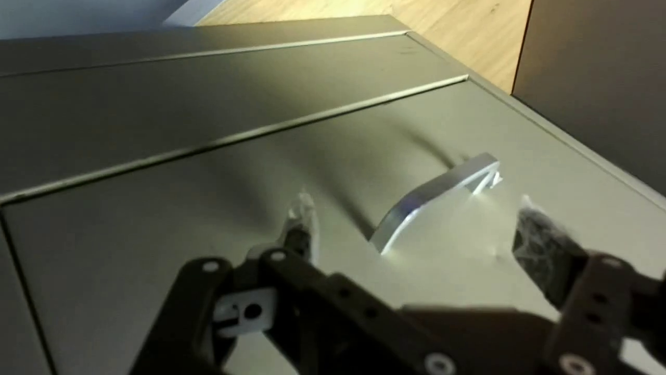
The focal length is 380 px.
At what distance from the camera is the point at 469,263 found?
0.626 feet

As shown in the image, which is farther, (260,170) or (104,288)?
(260,170)

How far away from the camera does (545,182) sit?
0.26 meters

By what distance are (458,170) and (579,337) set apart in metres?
0.13

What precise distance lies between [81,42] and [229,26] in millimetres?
100

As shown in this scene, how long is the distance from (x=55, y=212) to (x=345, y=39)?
10.18 inches

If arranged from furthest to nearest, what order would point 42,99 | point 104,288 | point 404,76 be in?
point 404,76 → point 42,99 → point 104,288

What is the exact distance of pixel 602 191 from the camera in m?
0.26

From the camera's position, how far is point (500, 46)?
0.64 meters

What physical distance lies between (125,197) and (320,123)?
0.12 metres

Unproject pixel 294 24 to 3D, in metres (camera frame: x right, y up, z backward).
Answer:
(-0.035, 0.139, -0.326)

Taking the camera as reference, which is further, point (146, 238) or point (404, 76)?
point (404, 76)

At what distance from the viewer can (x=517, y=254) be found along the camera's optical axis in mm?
160

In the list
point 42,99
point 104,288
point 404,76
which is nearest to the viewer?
point 104,288

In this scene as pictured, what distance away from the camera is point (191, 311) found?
0.09 m

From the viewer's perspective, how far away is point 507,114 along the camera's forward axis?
30.9 cm

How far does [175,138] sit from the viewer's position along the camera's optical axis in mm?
201

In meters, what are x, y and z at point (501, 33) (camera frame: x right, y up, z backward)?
(0.263, 0.245, -0.606)

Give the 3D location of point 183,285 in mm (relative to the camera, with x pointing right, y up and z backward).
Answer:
(-40, -26, -100)

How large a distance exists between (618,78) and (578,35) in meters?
0.09

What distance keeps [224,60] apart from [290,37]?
0.222ft

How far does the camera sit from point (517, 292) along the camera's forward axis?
185mm

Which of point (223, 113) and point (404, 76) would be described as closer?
point (223, 113)
